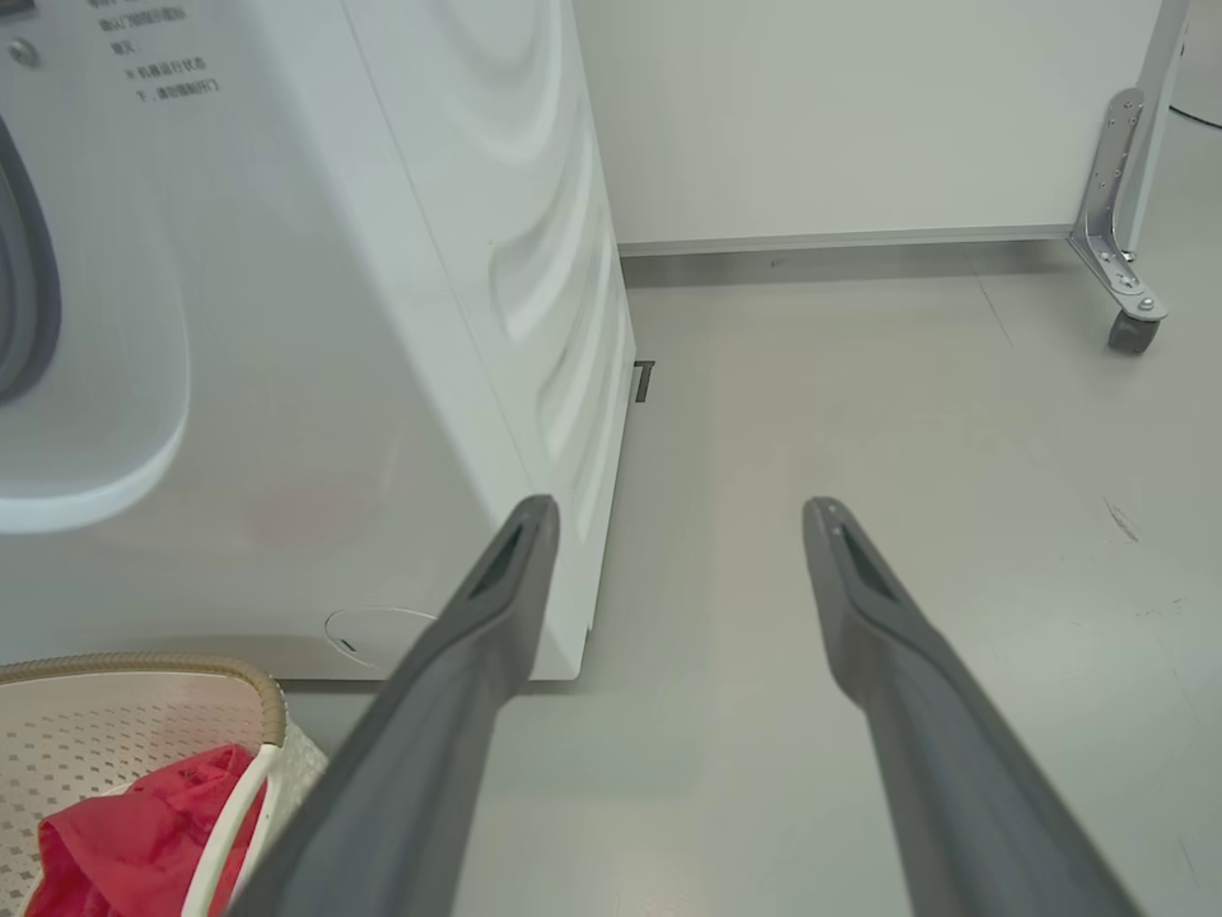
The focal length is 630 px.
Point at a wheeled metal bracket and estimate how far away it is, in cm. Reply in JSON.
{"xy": [1094, 240], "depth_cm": 72.9}
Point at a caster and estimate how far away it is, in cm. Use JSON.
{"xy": [1133, 333], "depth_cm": 65.3}
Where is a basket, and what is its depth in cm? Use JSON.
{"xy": [47, 730], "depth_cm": 39.8}
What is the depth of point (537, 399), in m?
0.385
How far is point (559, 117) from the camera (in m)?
0.440
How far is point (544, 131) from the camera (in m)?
0.404
